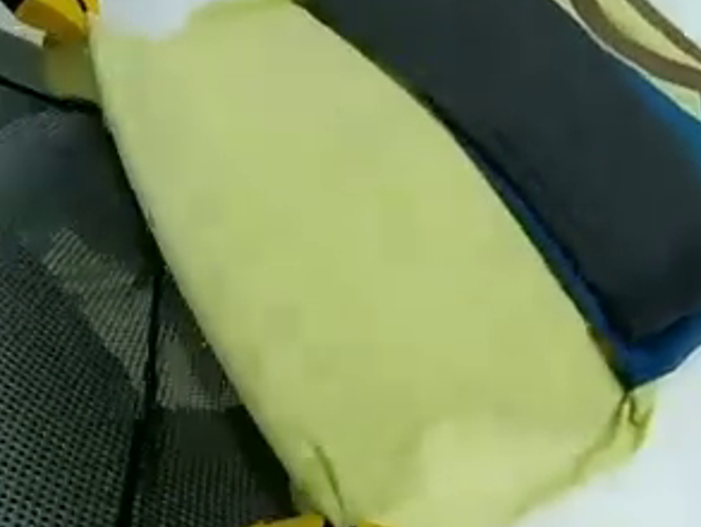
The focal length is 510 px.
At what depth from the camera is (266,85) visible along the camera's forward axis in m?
0.260

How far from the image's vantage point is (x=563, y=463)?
0.177 m

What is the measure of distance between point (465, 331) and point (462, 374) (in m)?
0.018

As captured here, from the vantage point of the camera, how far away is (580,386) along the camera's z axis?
18.8 cm

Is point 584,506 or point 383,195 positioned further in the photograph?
point 383,195

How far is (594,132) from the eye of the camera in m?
0.231

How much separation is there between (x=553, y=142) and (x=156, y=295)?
0.683 feet

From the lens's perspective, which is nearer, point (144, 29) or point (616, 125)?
point (616, 125)

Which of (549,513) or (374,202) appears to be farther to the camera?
(374,202)

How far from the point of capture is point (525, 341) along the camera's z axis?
0.194 m

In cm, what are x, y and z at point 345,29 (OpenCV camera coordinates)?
(-0.2, -13.9, 27.9)

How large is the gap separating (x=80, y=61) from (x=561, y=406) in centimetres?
29.7

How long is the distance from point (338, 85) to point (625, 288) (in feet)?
0.572

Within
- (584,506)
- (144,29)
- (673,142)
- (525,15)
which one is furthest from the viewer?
(144,29)

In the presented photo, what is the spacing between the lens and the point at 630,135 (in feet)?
0.747

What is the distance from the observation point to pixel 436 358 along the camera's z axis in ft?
0.629

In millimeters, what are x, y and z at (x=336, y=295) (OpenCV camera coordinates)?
(-6, 13, 202)

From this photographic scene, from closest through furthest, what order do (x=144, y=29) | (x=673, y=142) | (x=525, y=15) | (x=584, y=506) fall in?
1. (x=584, y=506)
2. (x=673, y=142)
3. (x=525, y=15)
4. (x=144, y=29)

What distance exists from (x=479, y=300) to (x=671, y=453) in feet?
0.361

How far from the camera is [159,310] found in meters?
0.229

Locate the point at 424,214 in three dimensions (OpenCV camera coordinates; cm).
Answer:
(3.3, -2.2, 22.0)

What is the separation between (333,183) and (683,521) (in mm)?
219

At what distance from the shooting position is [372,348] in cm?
19.3
